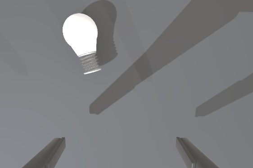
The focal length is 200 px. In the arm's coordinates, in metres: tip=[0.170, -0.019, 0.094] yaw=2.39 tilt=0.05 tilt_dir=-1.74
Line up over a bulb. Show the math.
Bulb: at (82, 39)
Going straight down, the gripper lands at: (121, 129)
Offset right in the picture ≈ -0.026 m
Offset up in the picture ≈ 0.073 m
Picture right, in the arm's axes = (cos(yaw), sin(yaw)) = (cos(2.39), sin(2.39)) = (-0.731, 0.683)
Picture up, in the arm's axes = (-sin(yaw), cos(yaw)) = (-0.683, -0.731)
Move = offset right * picture right + offset up * picture up = -0.026 * (-0.731, 0.683) + 0.073 * (-0.683, -0.731) = (-0.031, -0.071) m
New position = tip + move = (0.170, -0.019) + (-0.031, -0.071) = (0.139, -0.090) m
Length of the move = sqrt((-0.031)^2 + (-0.071)^2) = 0.077 m
Lined up to begin with (within 0.02 m)? 0.077 >= 0.02, so no
